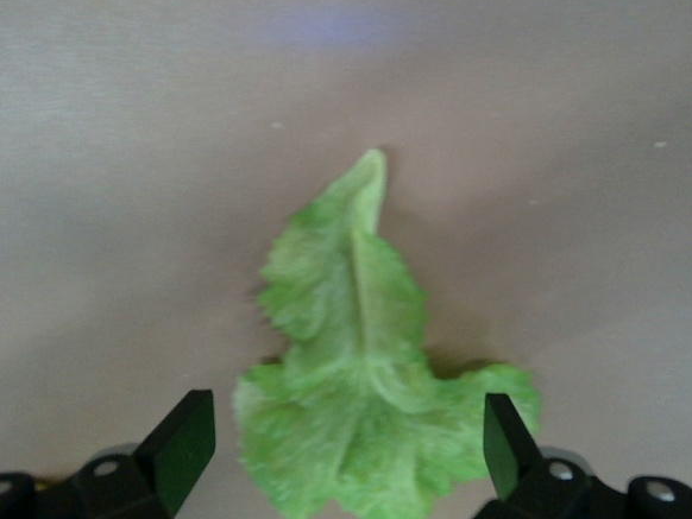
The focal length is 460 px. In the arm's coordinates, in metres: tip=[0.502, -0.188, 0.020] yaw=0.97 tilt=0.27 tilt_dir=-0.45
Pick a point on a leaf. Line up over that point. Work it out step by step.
Leaf: at (350, 423)
Where the gripper would land: (353, 381)
Gap right in the picture ≈ -0.003 m
Gap up in the picture ≈ -0.021 m
Picture right, in the arm's axes = (cos(yaw), sin(yaw)) = (cos(0.97), sin(0.97)) = (0.565, 0.825)
Picture up, in the arm's axes = (-sin(yaw), cos(yaw)) = (-0.825, 0.565)
Move = gap right × picture right + gap up × picture up = -0.003 × (0.565, 0.825) + (-0.021) × (-0.825, 0.565) = (0.016, -0.014) m
New position = tip + move = (0.502, -0.188) + (0.016, -0.014) = (0.518, -0.202) m
Length of the move = √(0.016² + (-0.014)²) = 0.021 m
Already lined up (within 0.02 m)? 0.021 ≥ 0.02, so no
